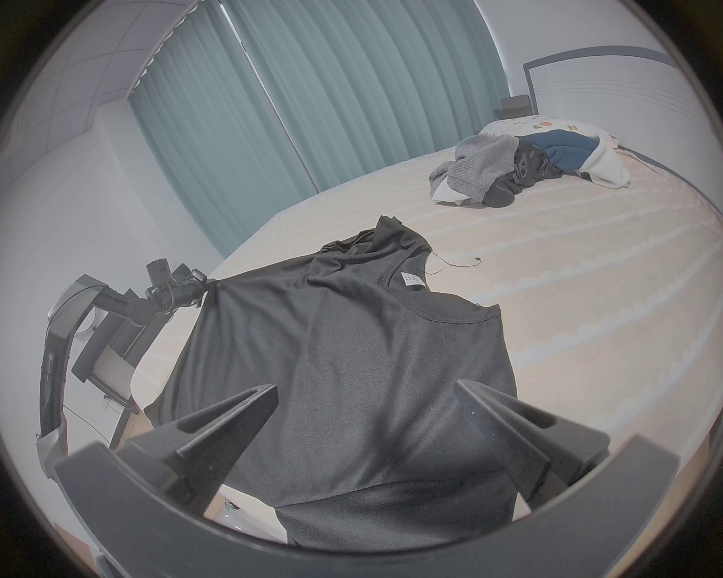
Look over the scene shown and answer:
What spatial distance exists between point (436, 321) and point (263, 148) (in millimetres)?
1884

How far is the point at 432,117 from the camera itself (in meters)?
1.05

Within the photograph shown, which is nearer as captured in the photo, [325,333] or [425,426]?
[425,426]

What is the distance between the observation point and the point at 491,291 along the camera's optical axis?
18.3 cm

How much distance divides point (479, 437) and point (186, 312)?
0.89 meters

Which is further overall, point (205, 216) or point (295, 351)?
point (205, 216)

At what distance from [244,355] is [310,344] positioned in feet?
0.40

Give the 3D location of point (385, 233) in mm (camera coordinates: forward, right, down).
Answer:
(288, 36, -84)

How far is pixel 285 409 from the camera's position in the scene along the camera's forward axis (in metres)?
0.17

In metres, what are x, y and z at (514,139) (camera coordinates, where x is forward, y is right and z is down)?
(0.272, 0.318, -0.309)

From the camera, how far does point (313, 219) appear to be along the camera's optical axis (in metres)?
0.71

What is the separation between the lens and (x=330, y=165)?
1.38 meters

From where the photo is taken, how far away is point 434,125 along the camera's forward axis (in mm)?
1087

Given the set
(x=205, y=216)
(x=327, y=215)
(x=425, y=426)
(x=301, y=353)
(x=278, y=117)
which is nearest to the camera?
(x=425, y=426)

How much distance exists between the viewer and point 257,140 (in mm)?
1257

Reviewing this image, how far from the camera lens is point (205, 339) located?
1.098ft

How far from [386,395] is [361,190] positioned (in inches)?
32.17

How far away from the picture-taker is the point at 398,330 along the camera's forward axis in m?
0.19

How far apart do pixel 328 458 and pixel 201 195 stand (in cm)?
256.2

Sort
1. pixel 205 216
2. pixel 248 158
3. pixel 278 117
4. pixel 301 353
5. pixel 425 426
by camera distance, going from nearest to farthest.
1. pixel 425 426
2. pixel 301 353
3. pixel 278 117
4. pixel 248 158
5. pixel 205 216

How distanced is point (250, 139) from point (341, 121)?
0.80 metres

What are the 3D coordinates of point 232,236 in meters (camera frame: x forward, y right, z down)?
(1.972, -1.493, -0.612)

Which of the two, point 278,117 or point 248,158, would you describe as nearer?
point 278,117
